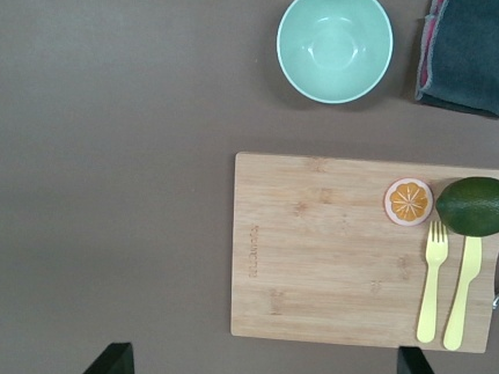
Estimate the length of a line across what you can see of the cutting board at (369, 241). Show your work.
Actual size ≈ 23.6 cm
Endpoints: (363, 344), (375, 161)
Size in pixels = sqrt((375 - 363)^2 + (344 - 161)^2) = 183 px
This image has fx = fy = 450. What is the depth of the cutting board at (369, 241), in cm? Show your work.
Distance = focal length * actual size / size in pixels = 450 * 23.6 / 183 = 58.0 cm
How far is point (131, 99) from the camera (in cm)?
53.5
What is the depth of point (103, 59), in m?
0.528
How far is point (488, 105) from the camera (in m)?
0.498
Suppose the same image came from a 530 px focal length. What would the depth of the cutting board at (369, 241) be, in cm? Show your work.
Distance = focal length * actual size / size in pixels = 530 * 23.6 / 183 = 68.3 cm
